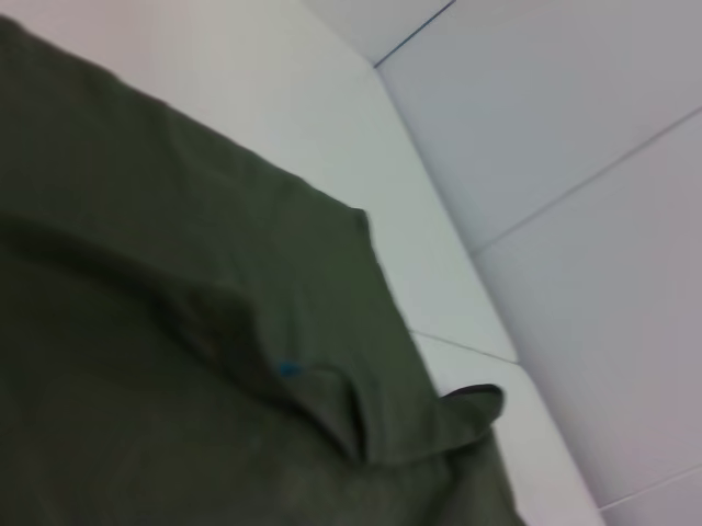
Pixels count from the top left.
please estimate depth for the label at (289, 369)
=> The label at (289, 369) is at a depth of 44.0 cm.
The point at (657, 192) is how far from the camera?
=> The range from the camera to the point at (657, 192) is 87.6 cm.
Give the depth of the shirt at (165, 330) relative to the camera.
=> From the look of it, the shirt at (165, 330) is 37.1 cm from the camera.
